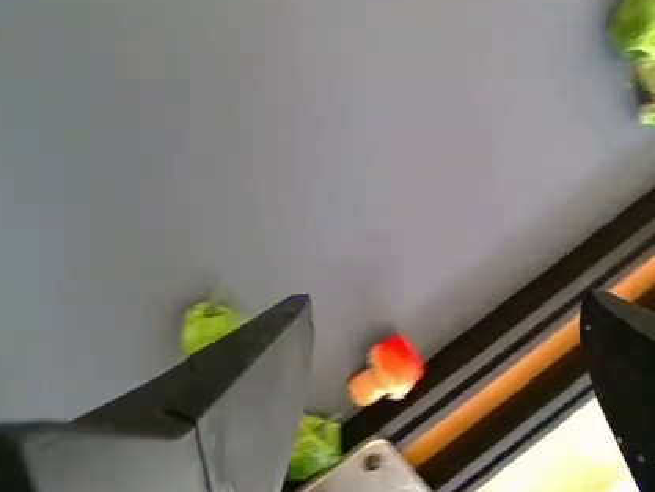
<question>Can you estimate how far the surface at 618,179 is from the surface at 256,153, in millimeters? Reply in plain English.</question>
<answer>I'd say 178 mm.</answer>
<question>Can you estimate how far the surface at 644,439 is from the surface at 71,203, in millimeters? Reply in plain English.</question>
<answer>I'd say 200 mm.</answer>
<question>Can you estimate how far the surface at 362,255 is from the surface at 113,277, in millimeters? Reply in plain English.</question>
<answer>I'd say 102 mm.</answer>
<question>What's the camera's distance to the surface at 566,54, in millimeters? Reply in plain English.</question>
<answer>217 mm from the camera.</answer>
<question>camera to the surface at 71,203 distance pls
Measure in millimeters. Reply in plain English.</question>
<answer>I'd estimate 204 mm.</answer>
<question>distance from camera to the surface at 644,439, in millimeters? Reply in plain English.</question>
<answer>It's roughly 77 mm from the lens.</answer>
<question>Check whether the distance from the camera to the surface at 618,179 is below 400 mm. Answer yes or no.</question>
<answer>Yes.</answer>
